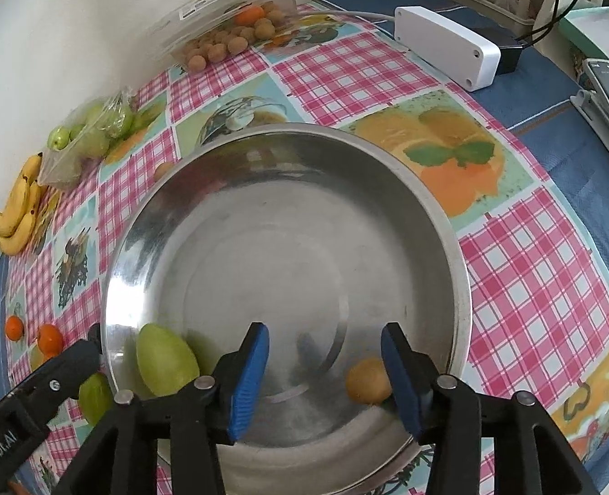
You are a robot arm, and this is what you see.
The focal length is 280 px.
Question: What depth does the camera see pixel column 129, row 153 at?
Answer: 27.3 cm

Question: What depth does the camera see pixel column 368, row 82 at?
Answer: 21.8 cm

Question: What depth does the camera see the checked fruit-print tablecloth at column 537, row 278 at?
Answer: 12.7 cm

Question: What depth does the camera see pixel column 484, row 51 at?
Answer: 14.7 cm

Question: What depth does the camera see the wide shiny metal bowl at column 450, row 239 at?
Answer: 12.1 cm

